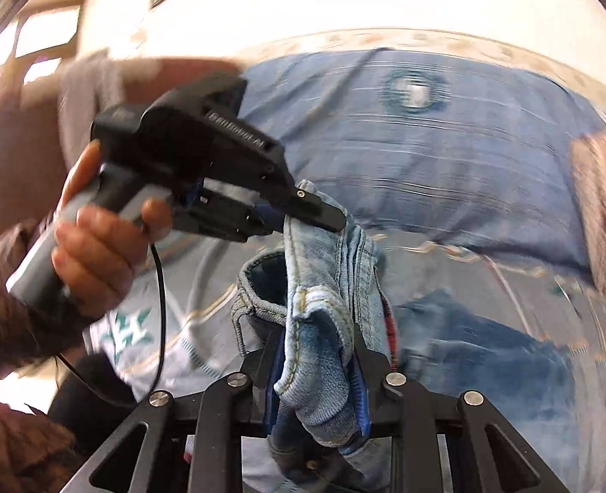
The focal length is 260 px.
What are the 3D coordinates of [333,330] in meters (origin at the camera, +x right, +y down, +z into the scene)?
(0.011, 0.032, 0.096)

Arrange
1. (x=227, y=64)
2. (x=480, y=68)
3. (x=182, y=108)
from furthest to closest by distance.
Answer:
(x=227, y=64), (x=480, y=68), (x=182, y=108)

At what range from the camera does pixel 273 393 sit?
79 mm

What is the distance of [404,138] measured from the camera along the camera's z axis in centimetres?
51.0

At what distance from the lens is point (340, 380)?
0.301 feet

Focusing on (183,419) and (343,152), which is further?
(343,152)

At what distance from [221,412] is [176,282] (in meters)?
0.313

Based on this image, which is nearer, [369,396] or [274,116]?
[369,396]

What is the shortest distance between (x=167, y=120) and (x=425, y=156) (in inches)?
20.97

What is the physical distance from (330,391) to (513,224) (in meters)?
0.540

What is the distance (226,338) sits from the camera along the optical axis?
0.252m

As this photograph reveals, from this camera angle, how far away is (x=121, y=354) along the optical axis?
233 mm

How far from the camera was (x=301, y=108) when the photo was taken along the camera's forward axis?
0.596 meters

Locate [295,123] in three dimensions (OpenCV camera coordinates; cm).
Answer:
(-1.9, -30.3, 60.1)

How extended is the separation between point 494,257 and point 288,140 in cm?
52.7

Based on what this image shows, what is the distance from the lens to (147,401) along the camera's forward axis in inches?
2.52

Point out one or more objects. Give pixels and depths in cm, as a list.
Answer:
- pants (322, 310): 9.5 cm

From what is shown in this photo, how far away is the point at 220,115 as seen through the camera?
9.4cm
